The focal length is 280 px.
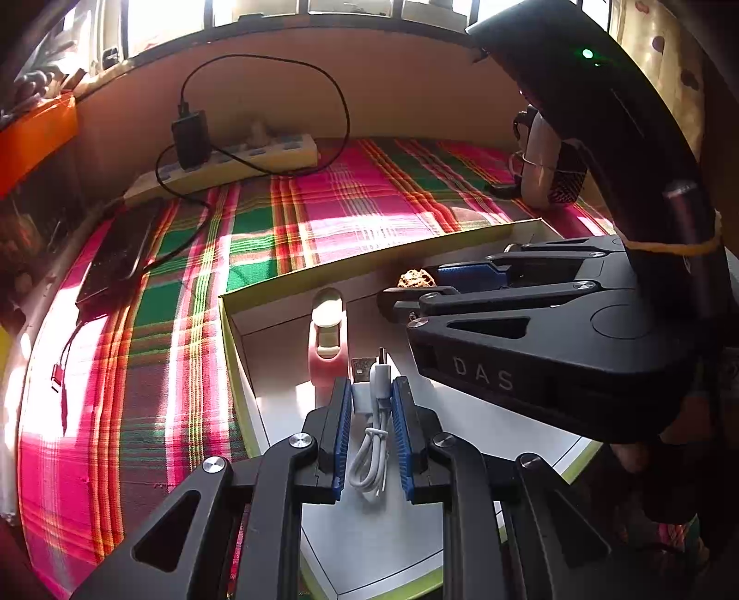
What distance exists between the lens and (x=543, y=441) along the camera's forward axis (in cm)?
12.1

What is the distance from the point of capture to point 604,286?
0.207ft

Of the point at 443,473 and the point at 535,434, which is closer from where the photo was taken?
the point at 443,473

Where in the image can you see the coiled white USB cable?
(372,429)

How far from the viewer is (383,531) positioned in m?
0.094

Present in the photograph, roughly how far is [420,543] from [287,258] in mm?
191

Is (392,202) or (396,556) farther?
(392,202)

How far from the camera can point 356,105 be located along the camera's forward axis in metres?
0.360

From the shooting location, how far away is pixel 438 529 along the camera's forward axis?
95 millimetres

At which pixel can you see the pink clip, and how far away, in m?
(327, 342), 0.130 m

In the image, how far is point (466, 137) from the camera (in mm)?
445

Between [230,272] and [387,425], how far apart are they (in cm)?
14.8

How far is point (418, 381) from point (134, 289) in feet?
0.724

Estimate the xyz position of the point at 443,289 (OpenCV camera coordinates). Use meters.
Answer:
(0.032, -0.011, 0.121)

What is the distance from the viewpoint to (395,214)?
243 mm

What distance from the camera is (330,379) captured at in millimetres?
124

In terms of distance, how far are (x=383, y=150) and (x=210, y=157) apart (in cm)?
23.9

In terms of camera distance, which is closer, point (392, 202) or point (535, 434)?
point (535, 434)

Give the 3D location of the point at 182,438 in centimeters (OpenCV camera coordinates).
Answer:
(-9.5, 6.4, 11.2)
